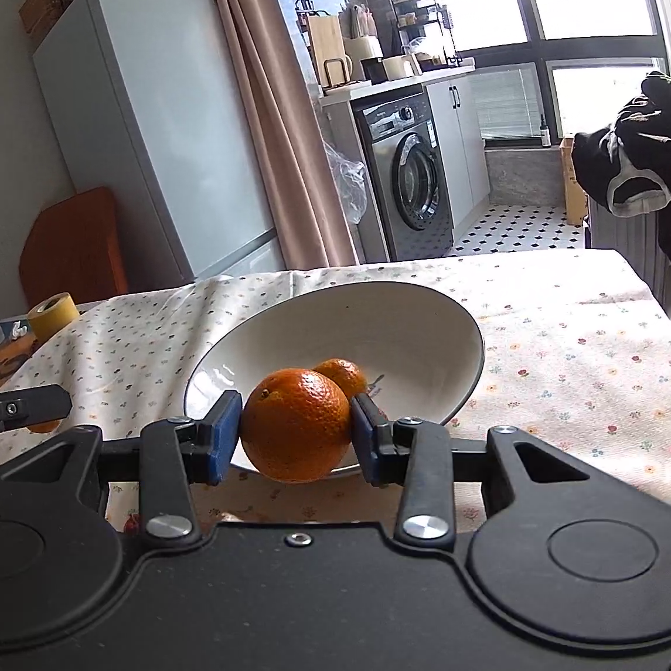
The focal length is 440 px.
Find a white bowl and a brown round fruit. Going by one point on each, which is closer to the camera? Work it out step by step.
White bowl: at (417, 347), depth: about 30.9 cm
Brown round fruit: at (296, 415), depth: about 11.7 cm
Compare the depths: 11.7 < 30.9
Closer: brown round fruit
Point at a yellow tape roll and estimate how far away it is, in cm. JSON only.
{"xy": [52, 314], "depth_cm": 55.8}
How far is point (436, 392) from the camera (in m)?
0.263
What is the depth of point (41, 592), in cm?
3.8
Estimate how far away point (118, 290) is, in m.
1.075
